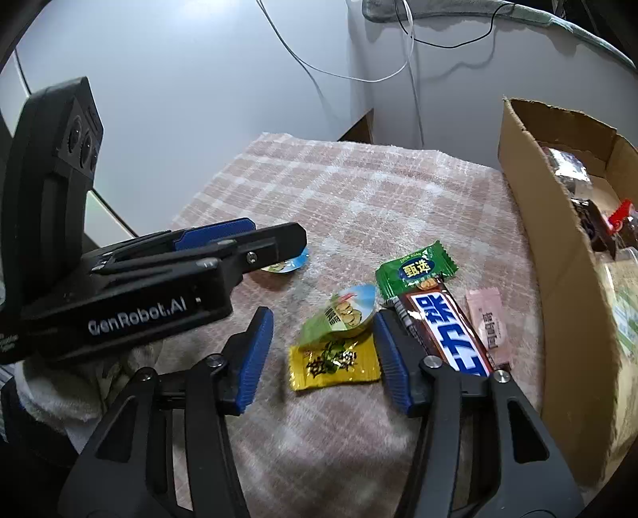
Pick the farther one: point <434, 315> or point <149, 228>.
point <149, 228>
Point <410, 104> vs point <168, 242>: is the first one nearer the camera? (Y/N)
N
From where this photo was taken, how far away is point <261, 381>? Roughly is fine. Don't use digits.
twelve centimetres
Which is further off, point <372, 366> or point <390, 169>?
point <390, 169>
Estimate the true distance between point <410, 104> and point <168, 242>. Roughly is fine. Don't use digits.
sixty-three centimetres
